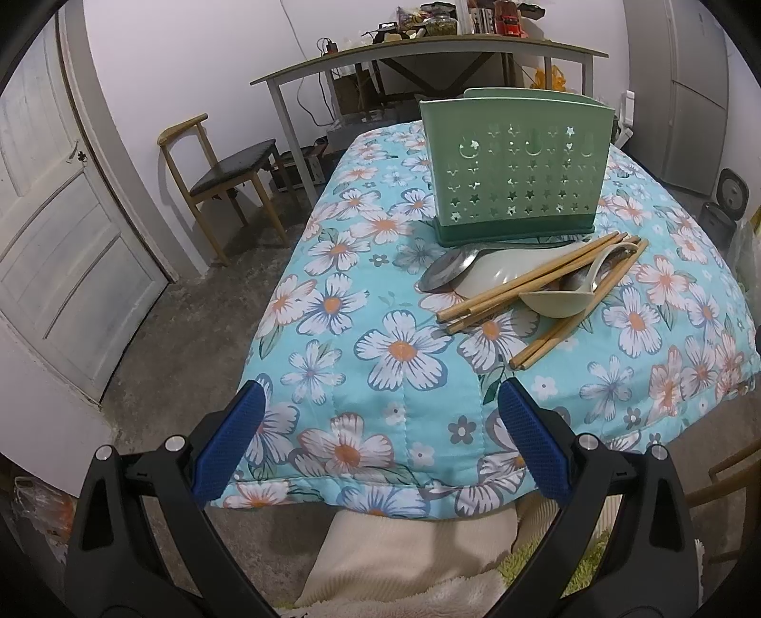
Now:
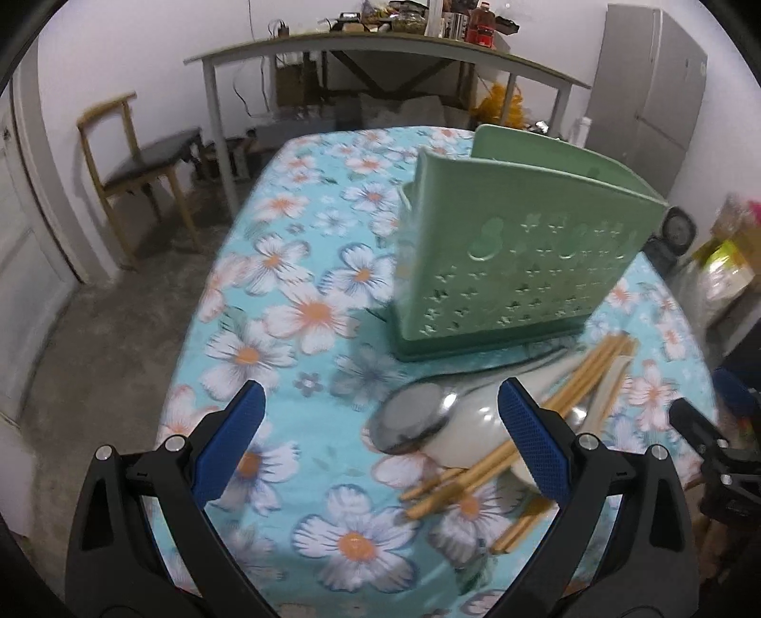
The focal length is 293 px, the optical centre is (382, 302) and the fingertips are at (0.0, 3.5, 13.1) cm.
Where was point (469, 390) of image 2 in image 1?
[485, 250]
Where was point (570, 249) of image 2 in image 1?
[535, 148]
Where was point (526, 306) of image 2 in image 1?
[523, 198]
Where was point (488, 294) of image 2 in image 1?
[487, 184]
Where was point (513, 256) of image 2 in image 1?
[492, 154]
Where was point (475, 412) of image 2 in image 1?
[491, 265]
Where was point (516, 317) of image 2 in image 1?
[519, 208]
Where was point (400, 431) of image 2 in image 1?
[438, 277]
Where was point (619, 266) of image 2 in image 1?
[594, 165]
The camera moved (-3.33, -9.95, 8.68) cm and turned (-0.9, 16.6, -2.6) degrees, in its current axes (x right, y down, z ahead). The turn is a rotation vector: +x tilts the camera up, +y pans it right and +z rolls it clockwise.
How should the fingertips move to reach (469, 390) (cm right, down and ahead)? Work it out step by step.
Match in image 1: (485, 250)
Lens distortion: small
With the camera's turn undone = (485, 250) rotated by (0.9, -16.6, 2.6) degrees = (399, 251)
Parallax in y = 251 − 390 = -139 px
Pixels from centre = 251 − 302 = -51 px
Depth = (focal length × move down − pixels from centre × move ahead) ÷ parallax = (293 × (-9.95) − (-51) × 8.68) ÷ (-139) = (-2915.35 − (-442.68)) ÷ (-139) = -2472.67 ÷ (-139) = 17.8 cm
Right of the camera ≈ 5.7 cm
Down from the camera ≈ 5.7 cm
Offset = (right, down, depth) − fingertips = (5.7, 5.7, 17.8) − (0.0, 3.5, 13.1) = (5.7, 2.2, 4.7) cm
Between the fingers? no
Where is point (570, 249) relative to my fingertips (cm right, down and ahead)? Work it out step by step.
Match in image 1: (535, 148)
Lens distortion: too large to triangulate
Estimated depth ≈ 13.9 cm
Right of the camera ≈ 10.6 cm
Down from the camera ≈ -3.0 cm
Offset = (right, down, depth) − fingertips = (10.6, -3.0, 13.9) − (0.0, 3.5, 13.1) = (10.6, -6.5, 0.8) cm
Between the fingers? no
